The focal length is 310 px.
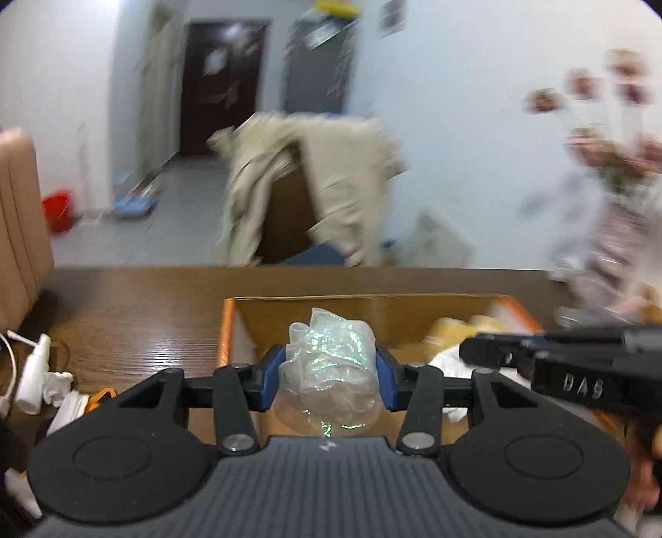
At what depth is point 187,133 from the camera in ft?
12.191

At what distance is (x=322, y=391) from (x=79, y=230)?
2.734 metres

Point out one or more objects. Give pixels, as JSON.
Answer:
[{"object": "vase", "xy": [612, 231]}, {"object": "small white spray bottle", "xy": [33, 377]}]

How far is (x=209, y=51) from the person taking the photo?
316.4 cm

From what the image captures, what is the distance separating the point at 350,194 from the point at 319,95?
2.059m

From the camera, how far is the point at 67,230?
1.843 m

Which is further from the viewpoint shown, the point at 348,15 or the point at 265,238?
the point at 348,15

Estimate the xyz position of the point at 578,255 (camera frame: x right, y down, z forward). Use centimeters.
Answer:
(66.9, -5.4, 63.4)

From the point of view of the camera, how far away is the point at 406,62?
1459 mm

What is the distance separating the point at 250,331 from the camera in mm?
298

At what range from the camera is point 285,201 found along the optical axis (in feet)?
3.003

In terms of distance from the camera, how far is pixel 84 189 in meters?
1.875

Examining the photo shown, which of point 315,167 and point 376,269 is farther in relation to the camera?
point 315,167

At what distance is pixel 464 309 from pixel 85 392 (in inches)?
16.63

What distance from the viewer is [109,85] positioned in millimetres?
1530

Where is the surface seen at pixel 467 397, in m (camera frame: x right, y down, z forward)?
(0.045, 0.040, 0.089)

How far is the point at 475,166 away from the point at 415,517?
48.79 inches

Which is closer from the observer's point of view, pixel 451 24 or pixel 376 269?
pixel 376 269
